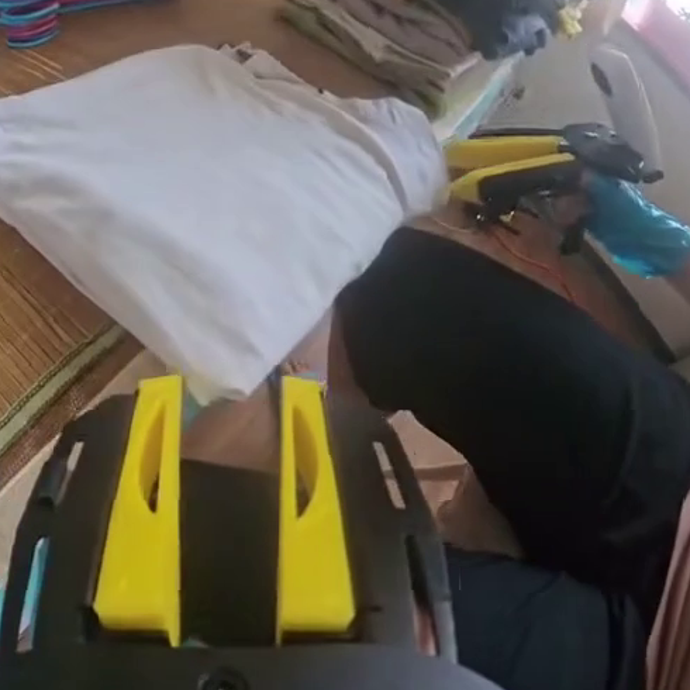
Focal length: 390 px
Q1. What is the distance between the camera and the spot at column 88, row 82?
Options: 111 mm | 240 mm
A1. 240 mm

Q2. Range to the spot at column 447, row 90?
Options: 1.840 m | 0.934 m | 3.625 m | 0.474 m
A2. 0.474 m

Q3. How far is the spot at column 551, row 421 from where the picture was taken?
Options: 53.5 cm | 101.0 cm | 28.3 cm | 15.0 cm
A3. 28.3 cm

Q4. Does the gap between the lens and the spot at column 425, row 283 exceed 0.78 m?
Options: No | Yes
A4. No

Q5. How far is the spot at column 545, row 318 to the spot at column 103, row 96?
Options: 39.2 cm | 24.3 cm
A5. 39.2 cm

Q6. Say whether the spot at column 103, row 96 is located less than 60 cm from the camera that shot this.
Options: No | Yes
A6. Yes

